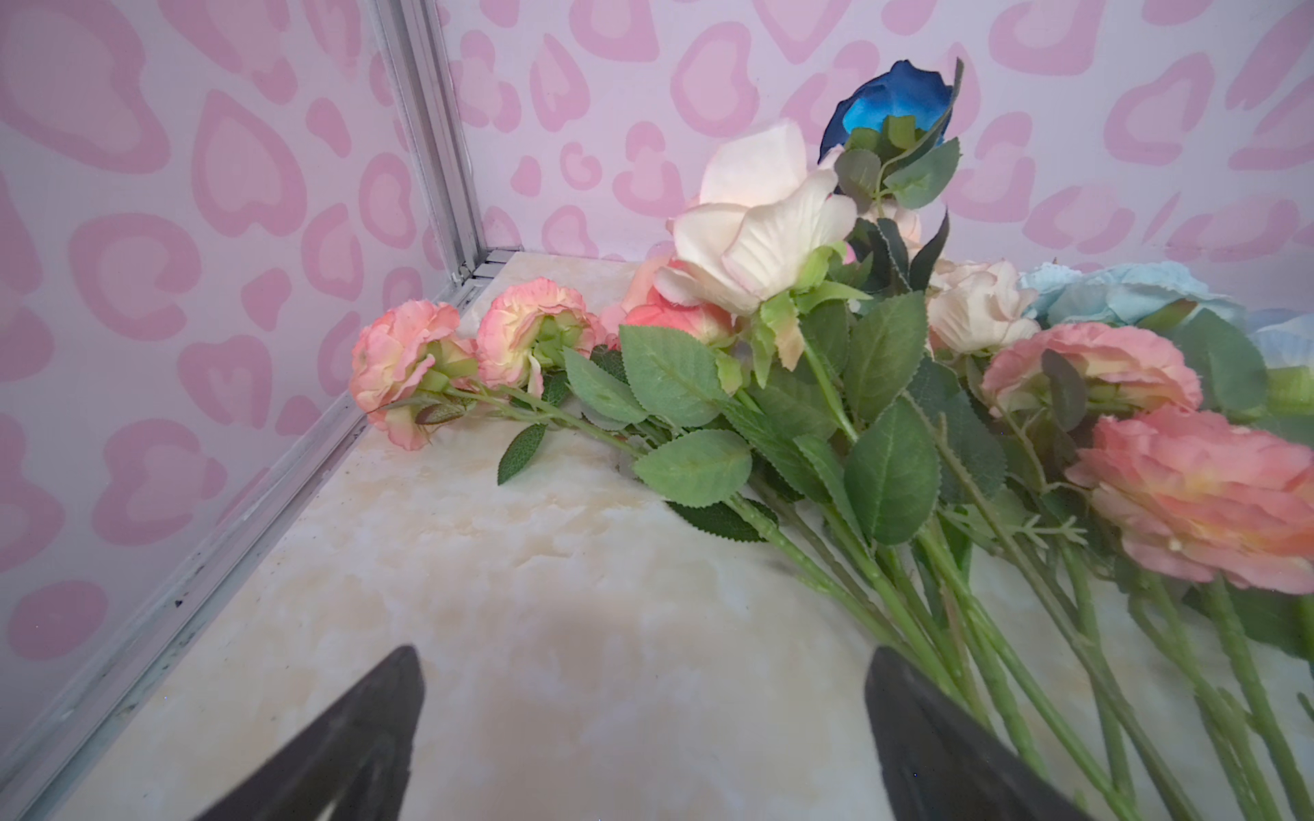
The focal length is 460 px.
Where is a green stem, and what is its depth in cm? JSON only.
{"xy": [814, 360], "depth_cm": 19.3}
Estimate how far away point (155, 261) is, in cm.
23.9
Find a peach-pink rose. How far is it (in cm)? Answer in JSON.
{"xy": [1138, 374], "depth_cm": 20.4}
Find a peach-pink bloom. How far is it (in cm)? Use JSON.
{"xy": [536, 300], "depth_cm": 26.2}
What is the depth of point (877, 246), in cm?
22.4
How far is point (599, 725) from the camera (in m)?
0.17
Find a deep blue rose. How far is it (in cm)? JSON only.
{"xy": [905, 92], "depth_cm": 25.1}
